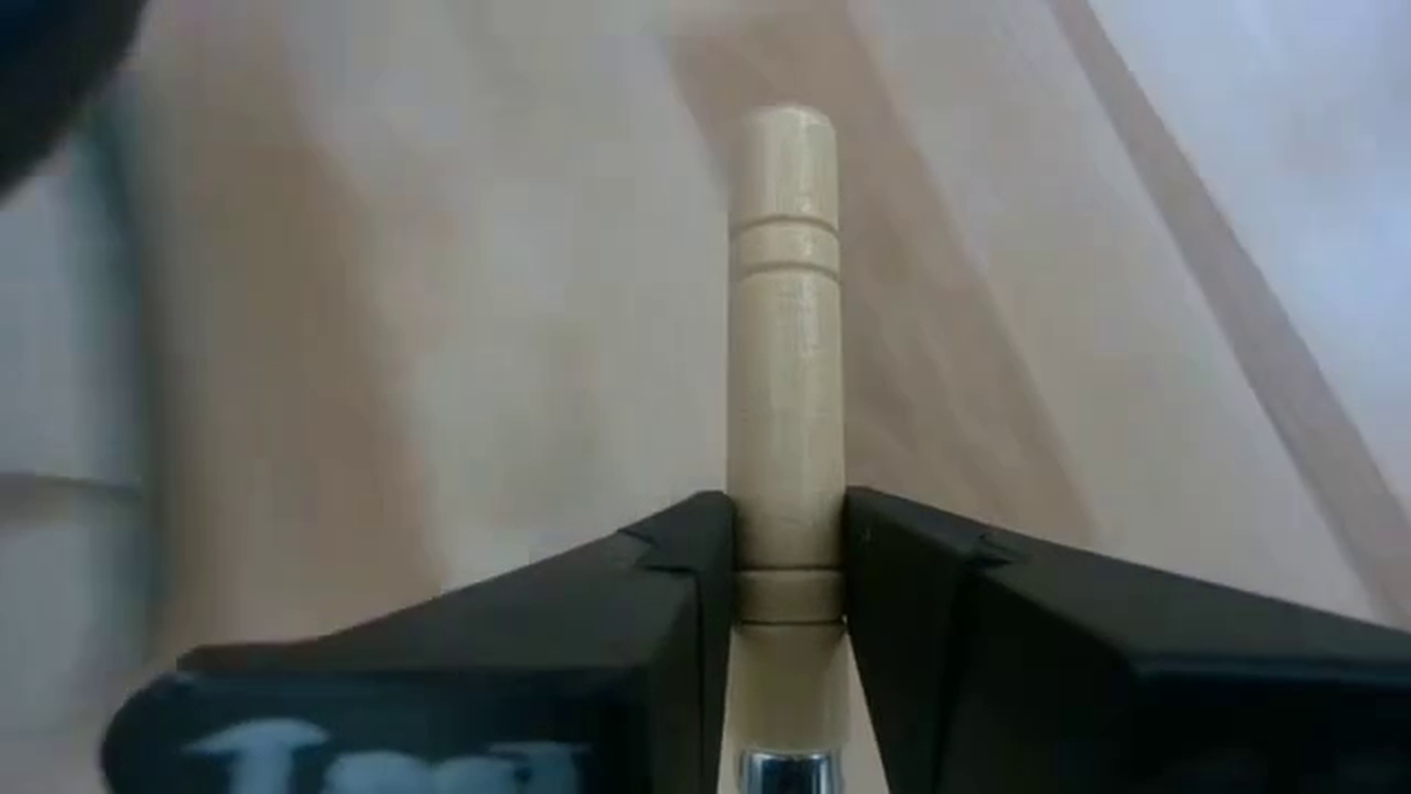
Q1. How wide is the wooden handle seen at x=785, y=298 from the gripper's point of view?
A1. Something like 16 millimetres.

